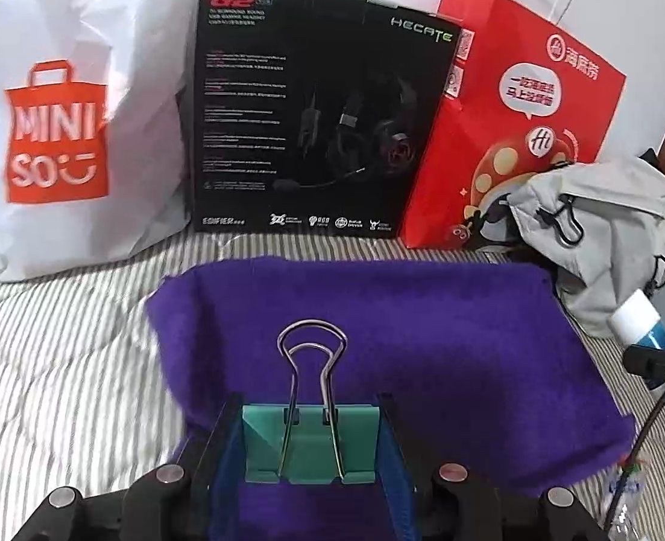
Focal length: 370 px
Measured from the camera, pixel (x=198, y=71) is 243 mm away.
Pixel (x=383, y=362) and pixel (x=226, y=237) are 191 mm apart.
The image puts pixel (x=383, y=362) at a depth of 266 mm.
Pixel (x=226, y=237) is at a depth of 349 mm.
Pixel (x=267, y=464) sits 99 mm from the camera.
